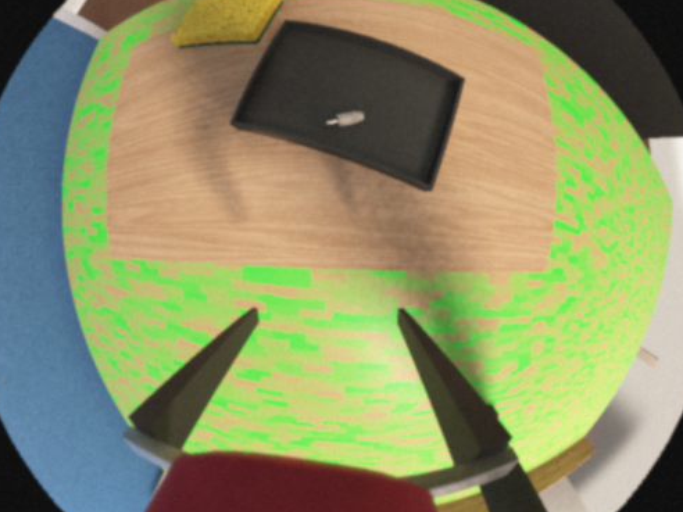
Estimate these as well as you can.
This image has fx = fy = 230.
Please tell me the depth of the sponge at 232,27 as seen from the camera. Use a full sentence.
The sponge at 232,27 sits 13.1 centimetres from the camera.

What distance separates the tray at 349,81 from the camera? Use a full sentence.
Seen from the camera, the tray at 349,81 lies at a depth of 17.0 centimetres.

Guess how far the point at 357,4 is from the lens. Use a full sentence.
The distance between the lens and the point at 357,4 is 14.7 centimetres.

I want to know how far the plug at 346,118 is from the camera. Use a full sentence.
The z-distance from the camera to the plug at 346,118 is 16.9 centimetres.

